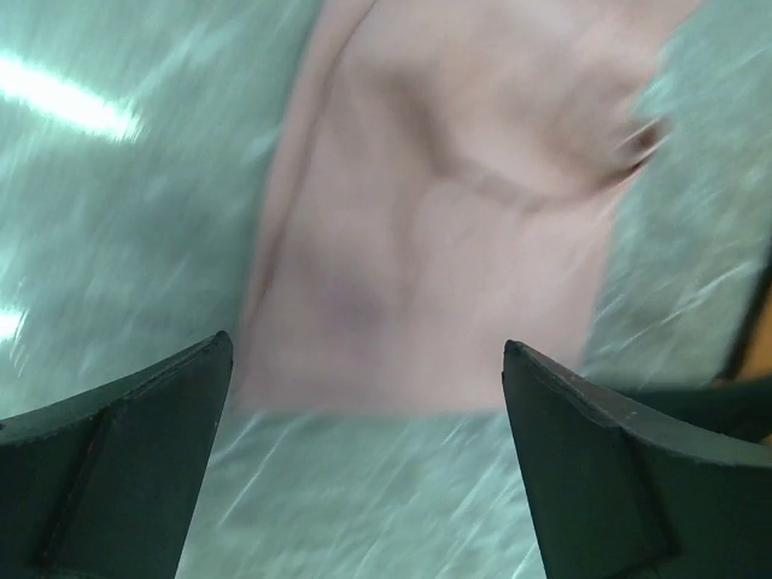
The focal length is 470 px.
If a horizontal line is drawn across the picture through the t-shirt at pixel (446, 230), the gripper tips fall below it.
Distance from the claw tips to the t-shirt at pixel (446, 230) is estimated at 14 cm.
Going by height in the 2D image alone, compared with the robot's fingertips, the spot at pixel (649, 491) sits lower.
